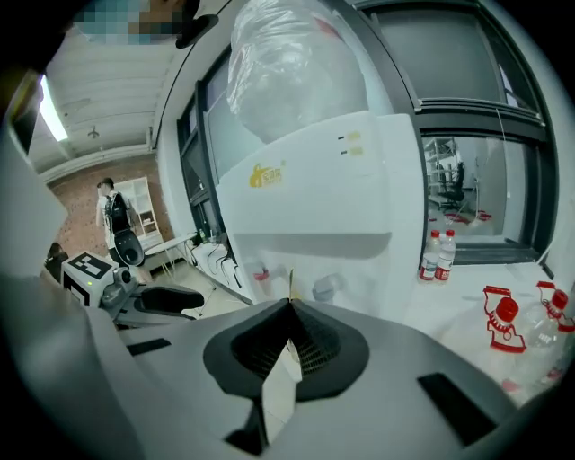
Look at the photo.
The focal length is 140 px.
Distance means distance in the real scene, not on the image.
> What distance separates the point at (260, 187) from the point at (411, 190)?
0.166 m
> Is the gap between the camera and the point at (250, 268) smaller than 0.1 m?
No
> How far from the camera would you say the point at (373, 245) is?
0.122 m
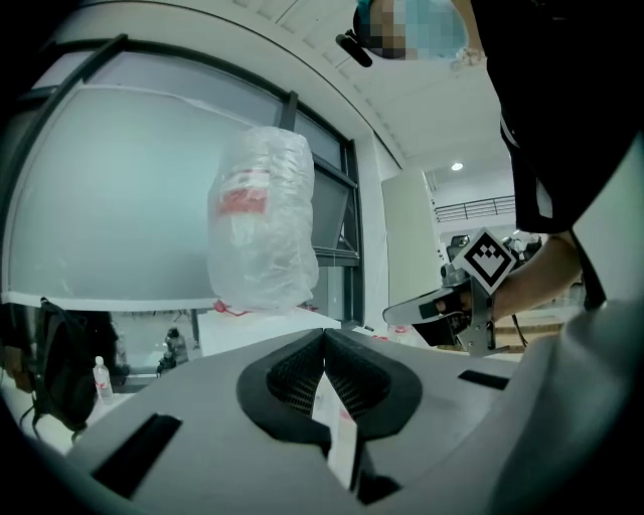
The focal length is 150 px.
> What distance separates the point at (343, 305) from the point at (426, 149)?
3.188 m
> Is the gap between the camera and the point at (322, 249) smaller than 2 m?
Yes
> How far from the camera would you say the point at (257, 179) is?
0.298 m
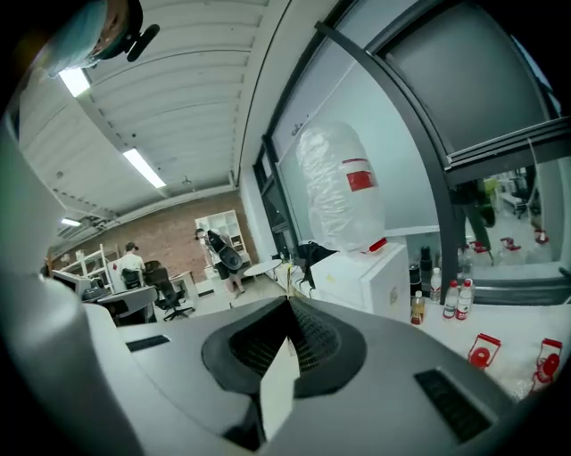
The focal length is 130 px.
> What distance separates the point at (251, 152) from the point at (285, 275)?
2.583 m
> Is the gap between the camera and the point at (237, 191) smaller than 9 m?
Yes
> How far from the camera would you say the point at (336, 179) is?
0.438 m
